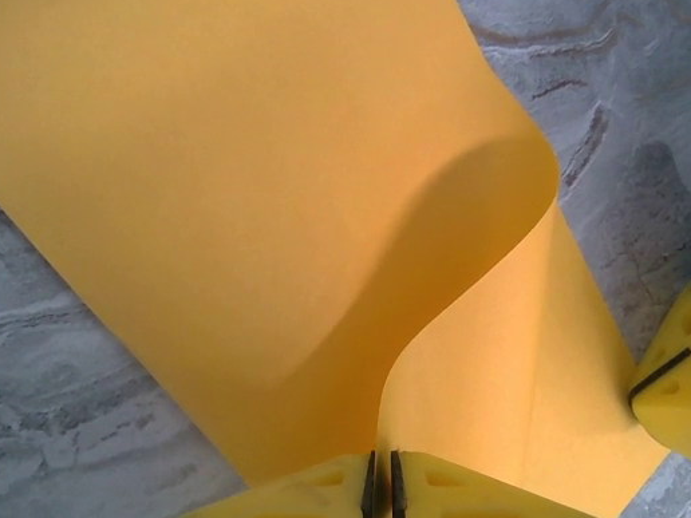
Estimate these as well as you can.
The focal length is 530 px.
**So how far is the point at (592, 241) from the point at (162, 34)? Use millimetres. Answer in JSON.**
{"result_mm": 108}

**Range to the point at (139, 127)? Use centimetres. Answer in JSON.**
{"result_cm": 9.2}

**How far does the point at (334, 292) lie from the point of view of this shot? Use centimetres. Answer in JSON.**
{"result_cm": 10.5}

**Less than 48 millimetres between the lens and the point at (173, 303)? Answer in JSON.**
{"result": false}

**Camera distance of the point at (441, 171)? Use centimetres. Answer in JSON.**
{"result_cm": 11.4}

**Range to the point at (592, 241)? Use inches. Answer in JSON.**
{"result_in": 5.2}

